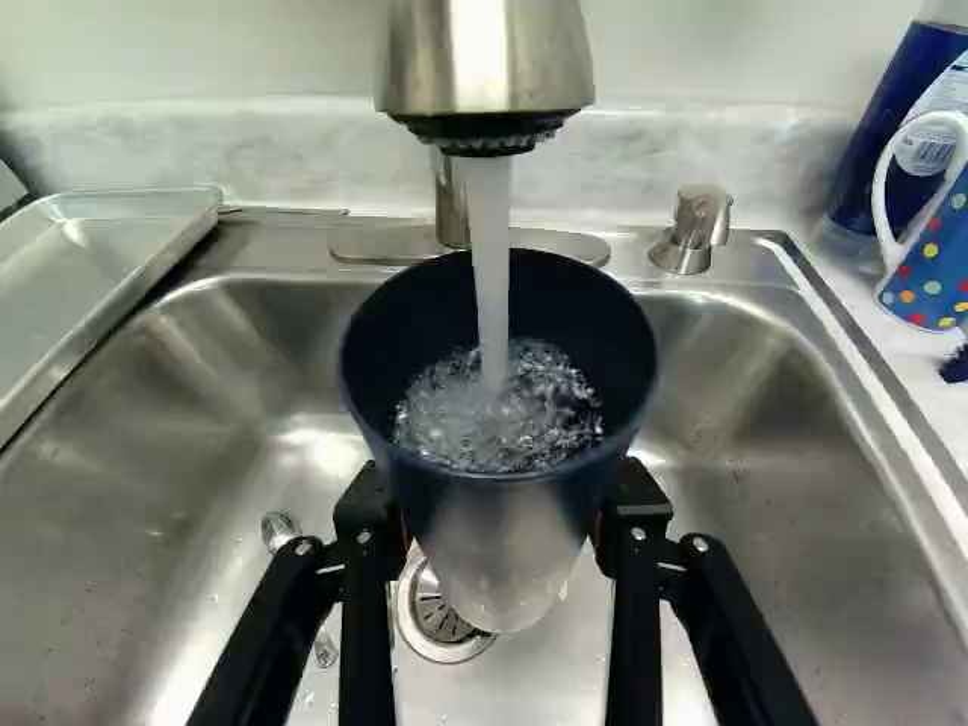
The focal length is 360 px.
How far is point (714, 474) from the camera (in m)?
0.362
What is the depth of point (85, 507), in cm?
24.0
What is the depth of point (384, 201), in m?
0.376
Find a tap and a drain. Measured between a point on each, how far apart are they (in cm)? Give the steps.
Tap: at (701, 227), depth: about 28.2 cm
Drain: at (431, 626), depth: about 33.3 cm
Offset in the image plane: about 41.5 cm
Depth offset = 33.3 - 28.2 = 5.1 cm
Distance = sqrt(offset in the image plane^2 + depth offset^2) = sqrt(41.5^2 + 5.1^2) = 41.8 cm
